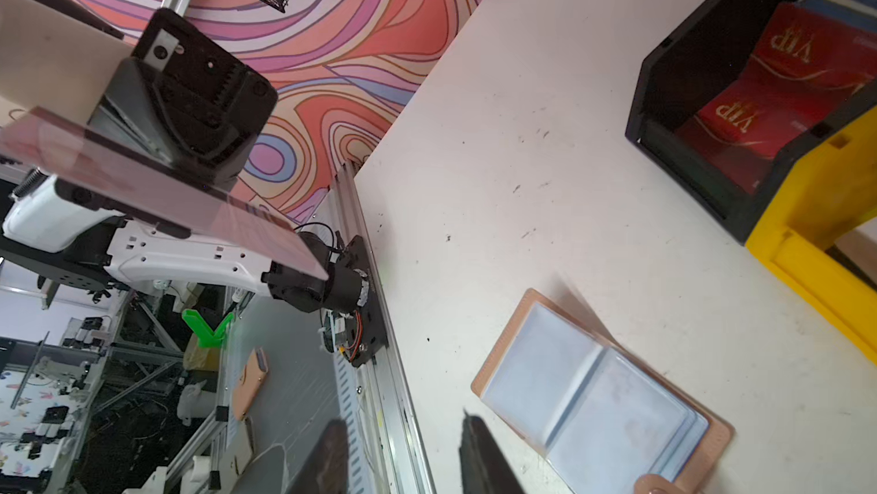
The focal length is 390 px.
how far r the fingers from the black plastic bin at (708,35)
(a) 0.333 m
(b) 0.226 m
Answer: a
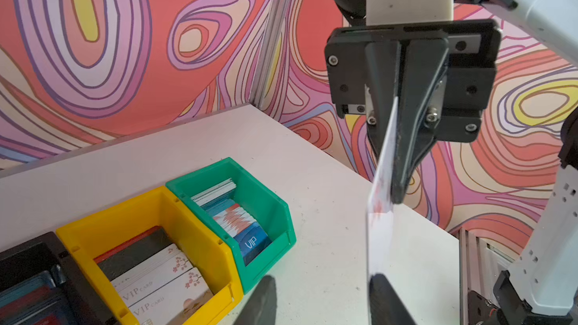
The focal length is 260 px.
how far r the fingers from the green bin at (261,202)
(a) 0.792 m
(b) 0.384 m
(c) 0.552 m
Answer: b
